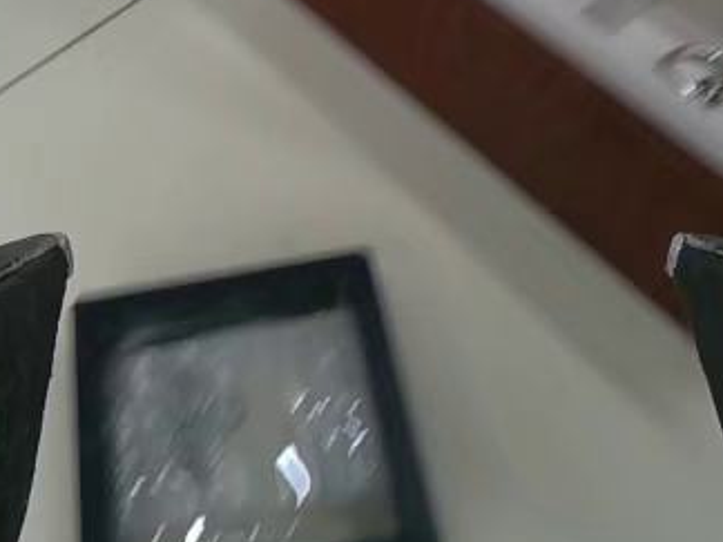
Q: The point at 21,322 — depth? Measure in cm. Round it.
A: Roughly 8 cm
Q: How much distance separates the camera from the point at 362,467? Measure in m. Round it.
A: Roughly 0.19 m
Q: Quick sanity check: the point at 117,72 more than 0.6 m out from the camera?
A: No
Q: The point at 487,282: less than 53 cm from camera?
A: Yes
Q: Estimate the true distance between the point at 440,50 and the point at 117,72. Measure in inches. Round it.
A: Roughly 4 in
